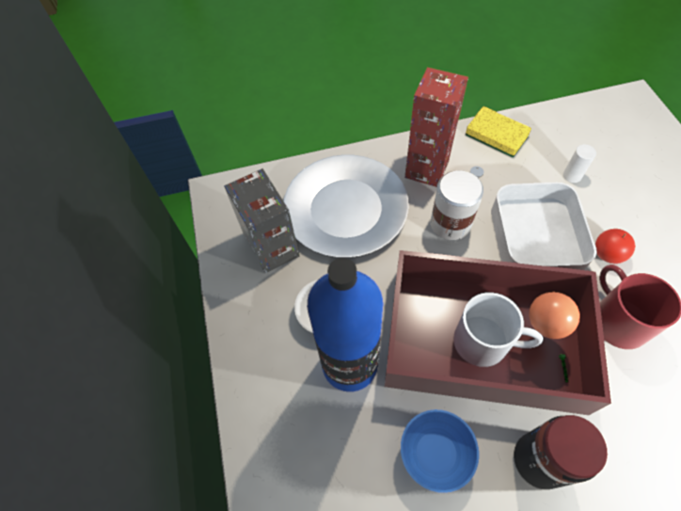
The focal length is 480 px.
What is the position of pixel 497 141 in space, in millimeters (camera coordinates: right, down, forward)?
(305, -222, 942)

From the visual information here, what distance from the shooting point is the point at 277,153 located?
2019mm

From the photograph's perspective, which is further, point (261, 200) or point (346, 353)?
point (261, 200)

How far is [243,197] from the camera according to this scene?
29.47 inches

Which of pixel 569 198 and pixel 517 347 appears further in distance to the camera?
pixel 569 198

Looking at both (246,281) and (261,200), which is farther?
(246,281)

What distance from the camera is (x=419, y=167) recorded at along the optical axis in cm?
89.5

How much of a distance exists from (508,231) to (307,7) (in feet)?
6.94

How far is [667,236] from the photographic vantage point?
0.85 metres

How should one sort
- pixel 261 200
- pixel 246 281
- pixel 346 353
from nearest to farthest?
pixel 346 353, pixel 261 200, pixel 246 281

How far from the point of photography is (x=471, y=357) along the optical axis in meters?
0.72

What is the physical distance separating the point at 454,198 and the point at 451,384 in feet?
0.95

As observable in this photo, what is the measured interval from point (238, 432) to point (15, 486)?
37.2 cm

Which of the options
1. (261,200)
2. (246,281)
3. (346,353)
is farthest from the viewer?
(246,281)

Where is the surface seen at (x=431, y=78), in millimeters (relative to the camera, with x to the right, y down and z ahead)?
(145, -284, 776)

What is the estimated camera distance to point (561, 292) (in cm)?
79.4

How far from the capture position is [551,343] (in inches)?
29.84

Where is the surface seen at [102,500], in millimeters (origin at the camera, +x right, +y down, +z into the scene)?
(-239, 245, 486)

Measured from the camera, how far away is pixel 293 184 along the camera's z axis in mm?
916

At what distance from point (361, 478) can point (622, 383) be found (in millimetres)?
415

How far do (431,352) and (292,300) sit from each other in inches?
9.54

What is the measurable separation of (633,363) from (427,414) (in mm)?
336

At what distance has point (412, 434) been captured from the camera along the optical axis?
27.09 inches
